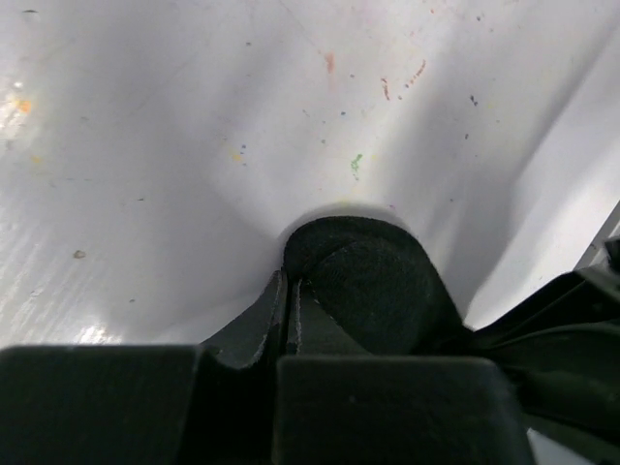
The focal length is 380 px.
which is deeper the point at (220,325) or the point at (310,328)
point at (220,325)
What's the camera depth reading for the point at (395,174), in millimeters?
165
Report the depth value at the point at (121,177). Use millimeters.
113
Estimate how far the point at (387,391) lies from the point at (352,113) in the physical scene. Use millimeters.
128
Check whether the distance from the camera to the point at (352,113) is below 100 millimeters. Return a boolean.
false
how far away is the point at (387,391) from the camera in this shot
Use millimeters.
32
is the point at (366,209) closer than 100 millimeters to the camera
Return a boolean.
false
